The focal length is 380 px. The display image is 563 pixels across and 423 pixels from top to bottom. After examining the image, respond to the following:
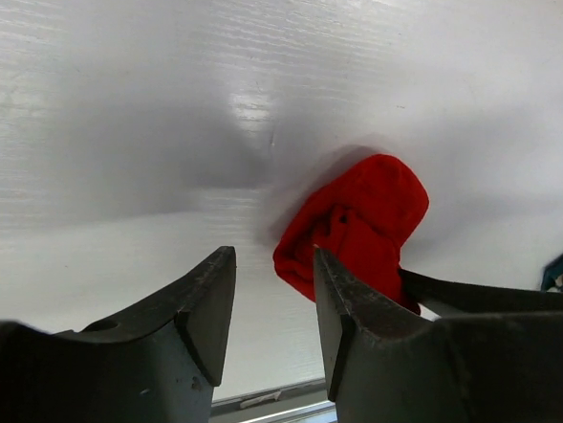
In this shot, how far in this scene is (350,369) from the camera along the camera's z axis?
0.065 meters

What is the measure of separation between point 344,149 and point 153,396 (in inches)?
5.42

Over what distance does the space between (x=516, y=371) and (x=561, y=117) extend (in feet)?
0.815

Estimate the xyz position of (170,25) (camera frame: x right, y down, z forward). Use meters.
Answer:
(-0.036, -0.061, 0.123)

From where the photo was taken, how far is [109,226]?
15.4 centimetres

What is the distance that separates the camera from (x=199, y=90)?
13.7 cm

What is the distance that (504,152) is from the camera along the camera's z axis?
0.218 meters

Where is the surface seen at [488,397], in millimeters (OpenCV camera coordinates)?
(17, 15, 30)

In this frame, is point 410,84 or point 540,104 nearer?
point 410,84

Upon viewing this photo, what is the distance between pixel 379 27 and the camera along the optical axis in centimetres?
14.8

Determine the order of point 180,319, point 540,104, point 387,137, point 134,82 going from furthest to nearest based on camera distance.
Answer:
point 540,104, point 387,137, point 134,82, point 180,319

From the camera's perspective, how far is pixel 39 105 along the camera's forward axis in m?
0.122

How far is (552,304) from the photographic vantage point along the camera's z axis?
0.447ft

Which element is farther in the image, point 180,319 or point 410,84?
point 410,84

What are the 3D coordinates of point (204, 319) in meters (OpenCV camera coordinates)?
(-0.020, 0.027, 0.095)

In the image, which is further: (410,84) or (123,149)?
(410,84)

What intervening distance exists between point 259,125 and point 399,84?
6.7 centimetres

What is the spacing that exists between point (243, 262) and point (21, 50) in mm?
124

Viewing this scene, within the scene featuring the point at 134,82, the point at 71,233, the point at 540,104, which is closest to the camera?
the point at 134,82

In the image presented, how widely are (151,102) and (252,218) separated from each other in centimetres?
7.0

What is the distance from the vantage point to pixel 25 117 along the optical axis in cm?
12.2

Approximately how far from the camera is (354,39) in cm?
14.7

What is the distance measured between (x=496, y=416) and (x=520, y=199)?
0.876ft
